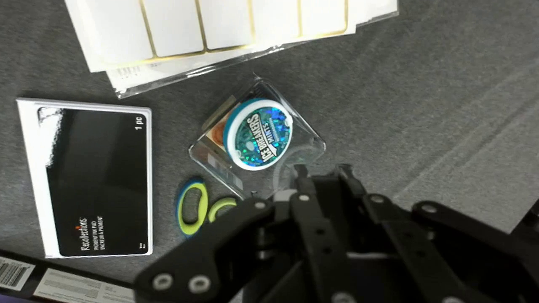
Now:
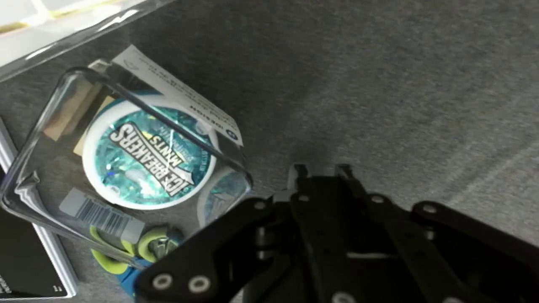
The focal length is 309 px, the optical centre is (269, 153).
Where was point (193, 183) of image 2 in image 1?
[276, 155]
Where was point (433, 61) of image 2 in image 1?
[398, 97]
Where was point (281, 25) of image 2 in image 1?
[324, 71]
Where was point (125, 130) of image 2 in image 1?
[254, 117]
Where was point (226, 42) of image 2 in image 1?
[294, 78]
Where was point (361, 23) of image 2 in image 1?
[364, 74]
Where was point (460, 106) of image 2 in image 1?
[412, 124]
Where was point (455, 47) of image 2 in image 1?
[409, 91]
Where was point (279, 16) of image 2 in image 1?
[324, 67]
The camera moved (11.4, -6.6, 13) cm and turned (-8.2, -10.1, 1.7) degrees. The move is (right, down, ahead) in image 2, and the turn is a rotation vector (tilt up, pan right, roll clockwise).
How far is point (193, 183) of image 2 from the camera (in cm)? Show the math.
Match in image 1: (276, 155)
Lens distortion: small
With the camera's turn undone = (276, 155) rotated by (8.2, 10.1, -1.7) degrees = (331, 109)
Disparity in x = 331 - 193 = 138 px
Pixels from centre = 331 - 269 = 62 px
Depth = (focal length × move right - pixels from centre × move ahead) / disparity = (309 × 11.4 - 62 × 13) / 138 = (3522.6 - 806) / 138 = 2716.6 / 138 = 19.7 cm
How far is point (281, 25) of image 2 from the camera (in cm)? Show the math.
Match in image 1: (324, 71)
Lens distortion: small
With the camera's turn undone = (324, 71) rotated by (8.2, 10.1, -1.7) degrees = (384, 13)
Disparity in x = 384 - 281 = 103 px
Pixels from centre = 384 - 269 = 115 px
Depth = (focal length × move right - pixels from centre × move ahead) / disparity = (309 × 11.4 - 115 × 13) / 103 = (3522.6 - 1495) / 103 = 2027.6 / 103 = 19.7 cm
